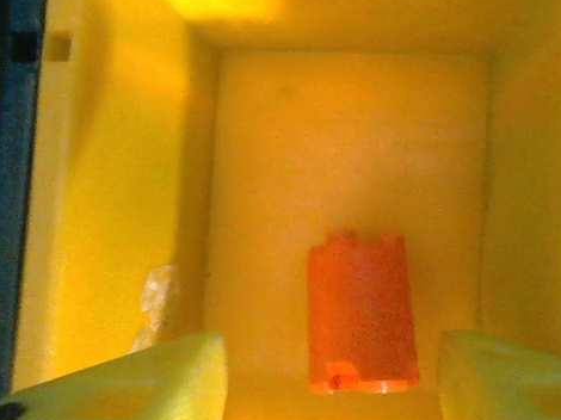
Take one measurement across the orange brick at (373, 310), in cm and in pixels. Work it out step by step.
True span ≈ 3.3 cm
Edge pixels: (308, 313), (412, 309)
Span in the image = √((412 - 308)² + (313 - 309)²) = 104 px
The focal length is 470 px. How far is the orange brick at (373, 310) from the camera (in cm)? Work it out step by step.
Depth = focal length · true span / span in the image = 470 · 3.3 / 104 = 14.9 cm
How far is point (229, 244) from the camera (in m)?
0.170
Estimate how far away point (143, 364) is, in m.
0.075
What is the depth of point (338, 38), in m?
0.154
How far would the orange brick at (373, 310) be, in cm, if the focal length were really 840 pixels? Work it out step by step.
Depth = focal length · true span / span in the image = 840 · 3.3 / 104 = 26.7 cm
